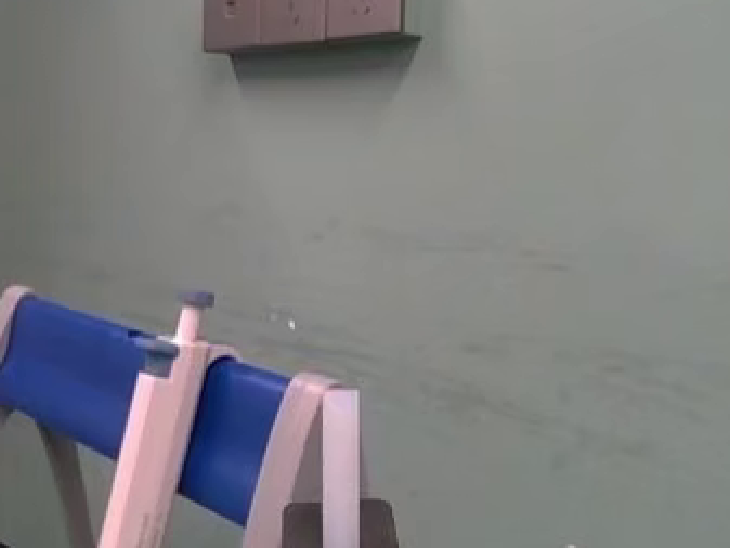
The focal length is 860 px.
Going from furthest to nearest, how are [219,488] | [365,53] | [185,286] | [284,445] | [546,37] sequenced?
[185,286] > [365,53] > [546,37] > [219,488] > [284,445]

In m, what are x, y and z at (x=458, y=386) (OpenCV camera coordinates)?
(0.082, 0.100, 0.787)

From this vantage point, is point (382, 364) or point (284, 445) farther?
point (382, 364)

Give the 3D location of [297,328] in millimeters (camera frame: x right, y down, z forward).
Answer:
(-72, 56, 896)

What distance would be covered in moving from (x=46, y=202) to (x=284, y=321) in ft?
1.52

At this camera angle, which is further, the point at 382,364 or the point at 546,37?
the point at 382,364

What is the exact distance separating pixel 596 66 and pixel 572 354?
234 mm

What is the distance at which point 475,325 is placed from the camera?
0.77m

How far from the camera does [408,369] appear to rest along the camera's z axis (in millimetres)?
817

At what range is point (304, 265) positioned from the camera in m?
0.88

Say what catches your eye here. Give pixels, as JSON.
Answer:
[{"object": "stirring rod", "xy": [345, 542]}]

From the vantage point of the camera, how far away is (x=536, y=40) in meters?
0.71

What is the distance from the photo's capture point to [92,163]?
1.09 meters

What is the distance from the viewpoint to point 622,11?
2.203 ft

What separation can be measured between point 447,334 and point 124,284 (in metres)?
0.47

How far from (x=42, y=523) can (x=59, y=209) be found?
18.47 inches

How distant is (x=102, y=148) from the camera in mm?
1071

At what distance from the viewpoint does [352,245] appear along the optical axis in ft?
2.77
